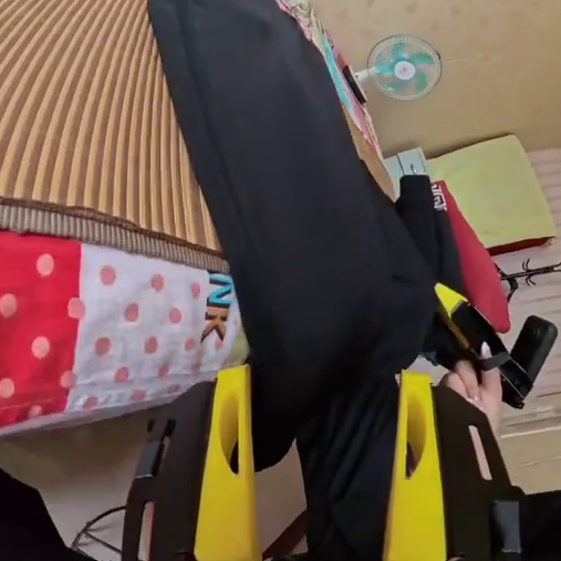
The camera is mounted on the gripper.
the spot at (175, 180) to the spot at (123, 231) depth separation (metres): 0.06
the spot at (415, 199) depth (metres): 0.82
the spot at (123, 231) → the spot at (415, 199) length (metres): 0.79
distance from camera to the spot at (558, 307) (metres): 2.31
